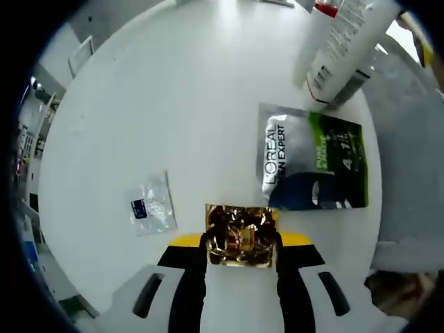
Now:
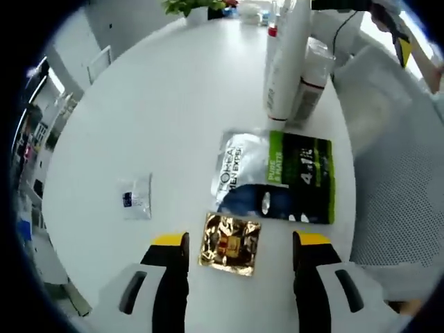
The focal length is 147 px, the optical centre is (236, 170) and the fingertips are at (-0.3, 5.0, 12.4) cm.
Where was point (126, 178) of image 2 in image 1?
[138, 182]
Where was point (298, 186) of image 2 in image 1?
[341, 173]
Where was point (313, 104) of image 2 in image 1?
[356, 89]
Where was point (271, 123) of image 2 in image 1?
[313, 105]
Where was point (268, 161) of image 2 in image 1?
[314, 146]
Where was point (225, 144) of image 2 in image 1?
[264, 128]
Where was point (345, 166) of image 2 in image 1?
[372, 150]
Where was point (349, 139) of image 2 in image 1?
[373, 124]
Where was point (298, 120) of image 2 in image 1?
[336, 103]
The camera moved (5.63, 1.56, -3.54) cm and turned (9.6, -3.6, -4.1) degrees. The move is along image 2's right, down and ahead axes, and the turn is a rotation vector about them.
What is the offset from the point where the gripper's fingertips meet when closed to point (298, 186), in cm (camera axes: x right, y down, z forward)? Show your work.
Same point in image 1: (341, 173)
Lens distortion: too large to triangulate
Depth by eye ≈ 16.4 cm
Right of the camera ≈ 7.5 cm
Down from the camera ≈ 2.0 cm
Offset = (right, down, depth) - fingertips = (7.5, 2.0, 16.4) - (-0.3, 5.0, 12.4) = (7.8, -3.0, 4.0) cm
Would the fingertips close on that exact spot? no
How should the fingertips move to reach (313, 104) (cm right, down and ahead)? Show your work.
Same point in image 1: (356, 89)
Lens distortion: too large to triangulate
Depth by eye ≈ 14.6 cm
Right of the camera ≈ 9.3 cm
Down from the camera ≈ -7.9 cm
Offset = (right, down, depth) - fingertips = (9.3, -7.9, 14.6) - (-0.3, 5.0, 12.4) = (9.6, -12.9, 2.2) cm
Would the fingertips close on that exact spot? no
